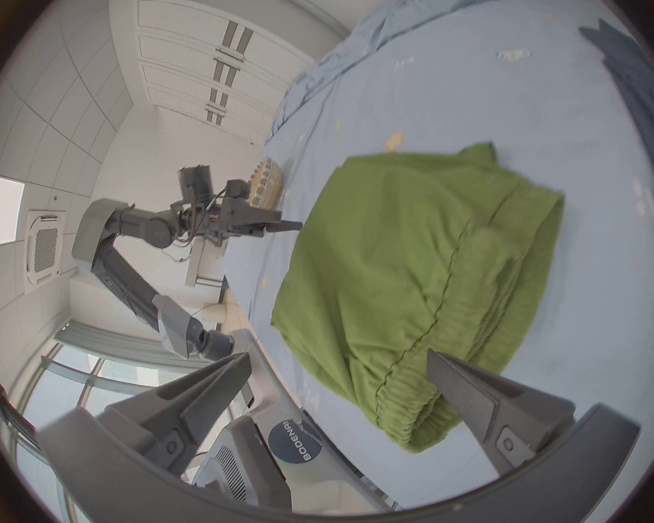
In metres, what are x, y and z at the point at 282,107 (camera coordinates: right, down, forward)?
(-0.249, -0.844, 0.842)

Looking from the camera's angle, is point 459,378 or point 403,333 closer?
point 459,378

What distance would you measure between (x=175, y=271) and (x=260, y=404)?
347.6 cm

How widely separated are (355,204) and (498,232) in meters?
0.145

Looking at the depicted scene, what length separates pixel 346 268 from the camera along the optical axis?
0.198 metres

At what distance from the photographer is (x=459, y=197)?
113 mm

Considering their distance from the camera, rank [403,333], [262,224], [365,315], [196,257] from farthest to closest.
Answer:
[196,257]
[262,224]
[365,315]
[403,333]

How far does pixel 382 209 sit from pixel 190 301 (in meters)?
3.850

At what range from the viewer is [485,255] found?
8.7 cm

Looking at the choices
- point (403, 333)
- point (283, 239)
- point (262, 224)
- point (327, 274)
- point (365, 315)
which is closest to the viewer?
point (403, 333)

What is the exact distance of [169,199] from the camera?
221.5 cm

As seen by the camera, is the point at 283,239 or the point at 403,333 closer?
the point at 403,333

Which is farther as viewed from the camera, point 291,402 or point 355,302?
point 291,402

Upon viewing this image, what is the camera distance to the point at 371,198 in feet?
0.604

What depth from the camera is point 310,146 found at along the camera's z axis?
0.473 metres

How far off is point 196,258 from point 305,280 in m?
3.401

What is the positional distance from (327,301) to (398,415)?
0.122 metres

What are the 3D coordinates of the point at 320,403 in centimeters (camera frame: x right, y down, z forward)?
(-1.1, 19.7, 22.4)

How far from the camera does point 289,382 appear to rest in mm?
286

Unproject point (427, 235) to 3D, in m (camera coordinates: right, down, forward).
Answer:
(0.076, -0.020, 0.130)

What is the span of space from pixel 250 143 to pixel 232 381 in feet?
9.343

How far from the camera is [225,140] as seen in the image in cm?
204.9

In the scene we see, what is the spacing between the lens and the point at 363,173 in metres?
0.202
